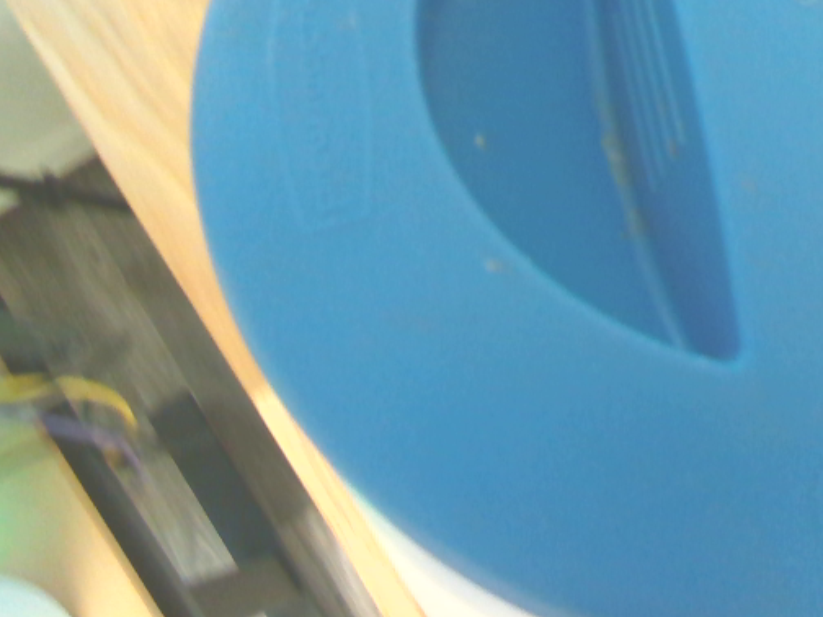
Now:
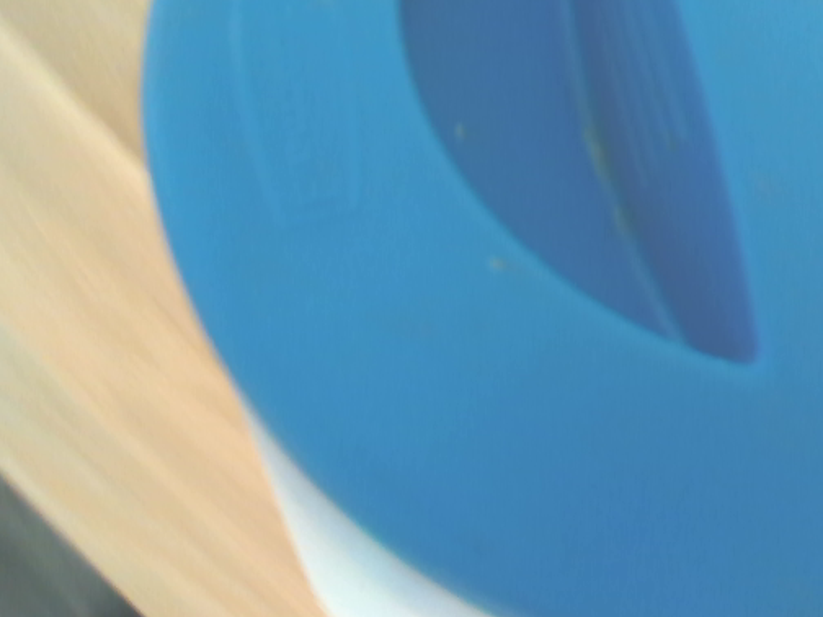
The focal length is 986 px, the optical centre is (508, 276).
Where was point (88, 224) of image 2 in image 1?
out of view
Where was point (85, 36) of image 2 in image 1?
out of view
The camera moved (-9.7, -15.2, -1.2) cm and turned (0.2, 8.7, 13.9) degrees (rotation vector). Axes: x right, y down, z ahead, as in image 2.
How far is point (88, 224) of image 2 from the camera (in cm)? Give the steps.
Match in image 1: out of view, so can't triangulate
Depth by eye ≈ 51.9 cm
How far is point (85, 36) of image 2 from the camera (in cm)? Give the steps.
Match in image 1: out of view, so can't triangulate
Depth by eye ≈ 53.4 cm
